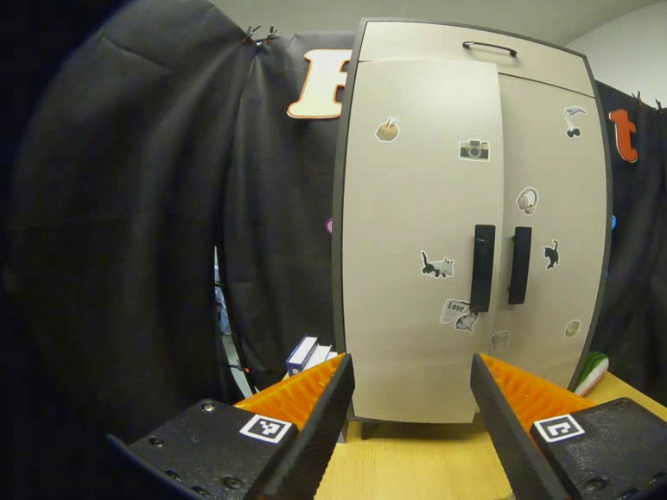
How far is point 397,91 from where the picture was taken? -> 369 millimetres.
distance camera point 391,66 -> 368 millimetres.
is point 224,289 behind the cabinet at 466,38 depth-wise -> Yes.
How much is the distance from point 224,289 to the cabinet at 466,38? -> 962 millimetres.
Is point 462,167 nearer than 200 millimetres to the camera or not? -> No.
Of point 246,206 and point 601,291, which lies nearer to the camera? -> Point 601,291.
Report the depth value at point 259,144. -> 777 millimetres.
